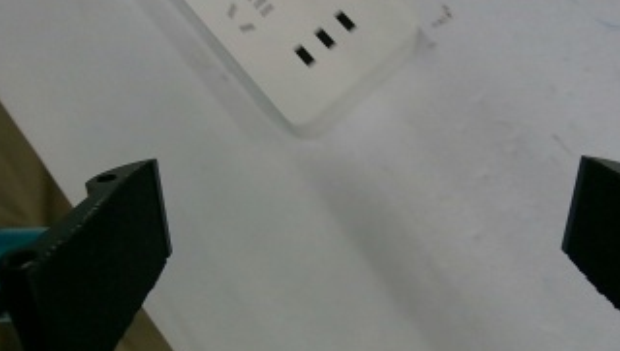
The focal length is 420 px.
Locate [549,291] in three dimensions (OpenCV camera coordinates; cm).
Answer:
(12.2, 6.0, 21.1)

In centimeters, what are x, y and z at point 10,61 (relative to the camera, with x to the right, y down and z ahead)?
(-19.4, -7.4, 27.7)

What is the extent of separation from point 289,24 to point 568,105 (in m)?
0.156

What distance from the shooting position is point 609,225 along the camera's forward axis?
0.083 metres

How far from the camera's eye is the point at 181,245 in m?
0.244

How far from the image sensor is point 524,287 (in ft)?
0.699

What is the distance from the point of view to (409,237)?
8.86 inches

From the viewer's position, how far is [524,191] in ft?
0.721

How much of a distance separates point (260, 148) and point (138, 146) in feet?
0.248

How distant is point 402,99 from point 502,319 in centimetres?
12.8

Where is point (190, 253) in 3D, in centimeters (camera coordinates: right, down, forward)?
(-6.8, 4.4, 24.2)

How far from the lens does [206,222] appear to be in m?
0.243

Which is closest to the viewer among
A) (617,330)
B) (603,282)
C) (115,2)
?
(603,282)

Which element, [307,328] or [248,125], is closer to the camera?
[307,328]

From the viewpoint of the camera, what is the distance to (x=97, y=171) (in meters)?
0.257

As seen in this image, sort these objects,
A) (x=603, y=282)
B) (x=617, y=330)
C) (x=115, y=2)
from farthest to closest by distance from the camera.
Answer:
(x=115, y=2) > (x=617, y=330) > (x=603, y=282)

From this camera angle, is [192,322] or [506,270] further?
[192,322]

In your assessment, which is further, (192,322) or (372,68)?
(192,322)

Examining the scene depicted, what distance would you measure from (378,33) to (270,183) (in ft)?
0.327

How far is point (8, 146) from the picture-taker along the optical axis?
407 mm

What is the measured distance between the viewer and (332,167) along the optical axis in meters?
0.237

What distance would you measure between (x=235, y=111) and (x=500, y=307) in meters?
0.181

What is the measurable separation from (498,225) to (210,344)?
6.64 inches
